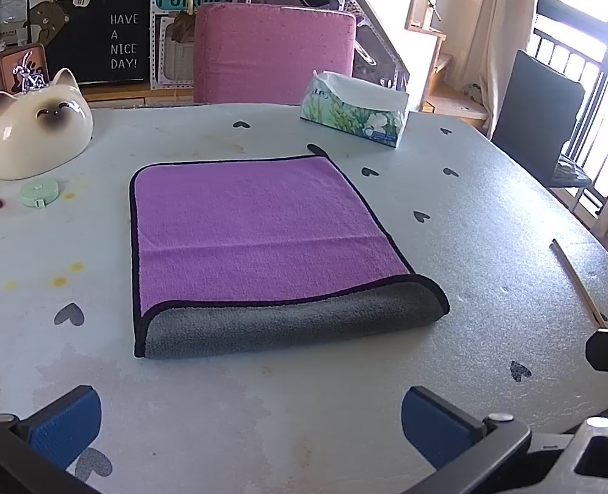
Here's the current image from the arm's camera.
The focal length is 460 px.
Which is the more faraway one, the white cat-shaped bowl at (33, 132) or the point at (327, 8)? The point at (327, 8)
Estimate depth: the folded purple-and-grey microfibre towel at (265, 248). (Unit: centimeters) About 48.0 centimeters
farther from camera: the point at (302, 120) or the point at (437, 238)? The point at (302, 120)
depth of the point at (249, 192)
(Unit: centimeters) About 56.2 centimeters
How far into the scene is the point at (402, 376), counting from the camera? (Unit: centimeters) About 38.4 centimeters
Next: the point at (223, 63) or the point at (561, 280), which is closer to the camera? The point at (561, 280)
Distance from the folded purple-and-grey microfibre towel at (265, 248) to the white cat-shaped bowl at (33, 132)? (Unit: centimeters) About 33.7 centimeters
